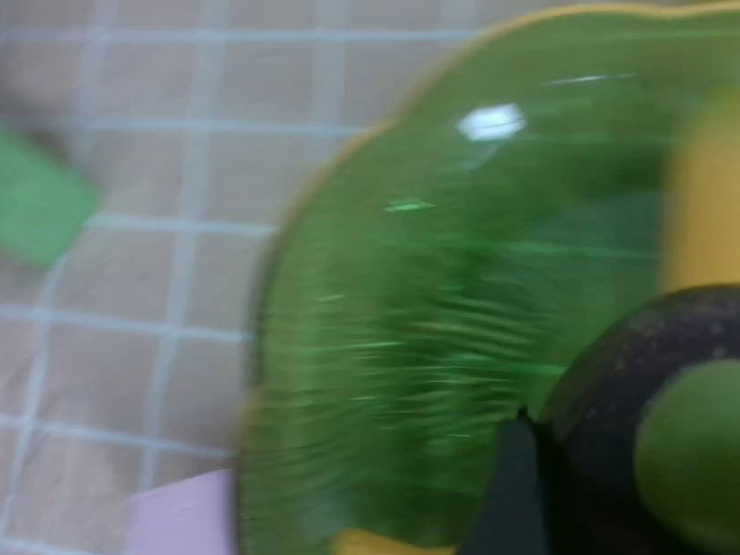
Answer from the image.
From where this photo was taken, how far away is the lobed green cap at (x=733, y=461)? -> Along the camera's viewing axis, the lobed green cap at (x=733, y=461) is 3.3 inches out.
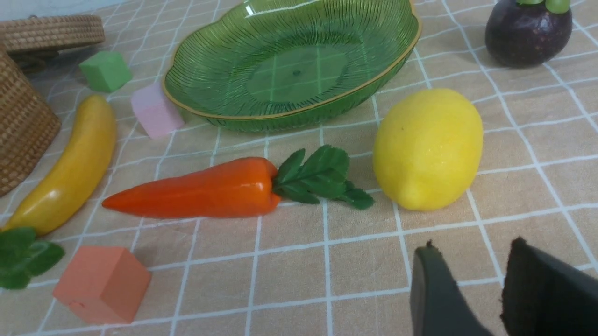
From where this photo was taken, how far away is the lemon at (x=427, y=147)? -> Along the camera's viewing axis, the lemon at (x=427, y=147) is 9.3 inches out.
